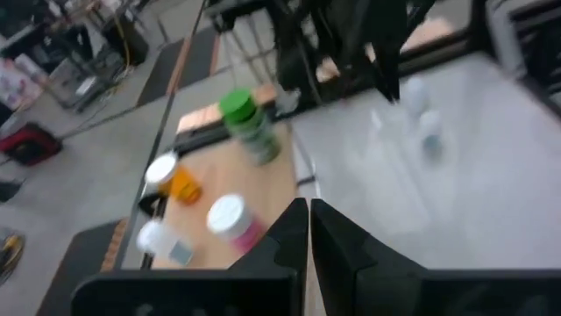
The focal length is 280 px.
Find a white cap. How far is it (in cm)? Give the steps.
Pixel: (229, 218)
Endpoints: (208, 228), (246, 208)
Apparent size = sqrt((246 - 208)^2 + (228 - 208)^2) = 43 px
Physical size: about 3.8 cm
Depth = focal length * physical size / apparent size = 280 * 3.8 / 43 = 24.7 cm
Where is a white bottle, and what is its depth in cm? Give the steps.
Pixel: (160, 241)
Endpoints: (140, 231), (192, 252)
Apparent size = sqrt((192 - 140)^2 + (252 - 231)^2) = 56 px
Physical size: about 6.3 cm
Depth = focal length * physical size / apparent size = 280 * 6.3 / 56 = 31.5 cm
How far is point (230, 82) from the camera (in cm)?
266.1
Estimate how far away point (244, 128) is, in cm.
34.3
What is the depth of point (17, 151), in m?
3.059
